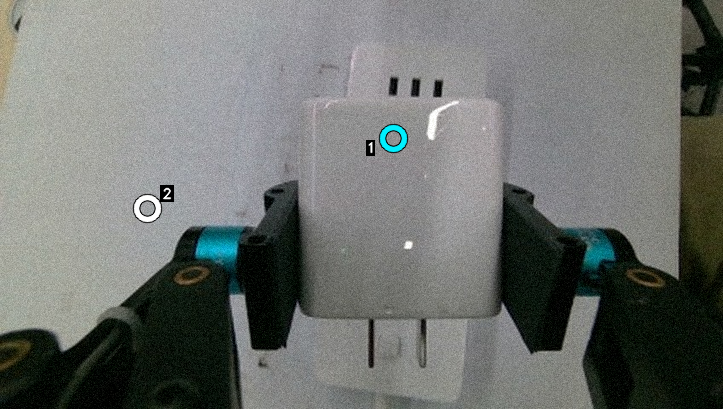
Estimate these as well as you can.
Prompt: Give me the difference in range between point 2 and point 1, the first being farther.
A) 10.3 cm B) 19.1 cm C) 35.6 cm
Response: B

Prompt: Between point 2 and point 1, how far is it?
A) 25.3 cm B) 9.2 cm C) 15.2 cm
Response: A

